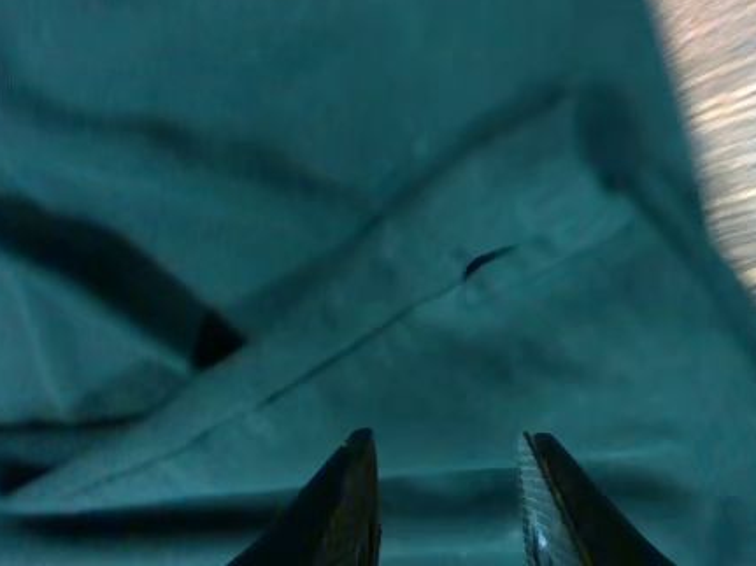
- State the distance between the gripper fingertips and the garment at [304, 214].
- 89 mm
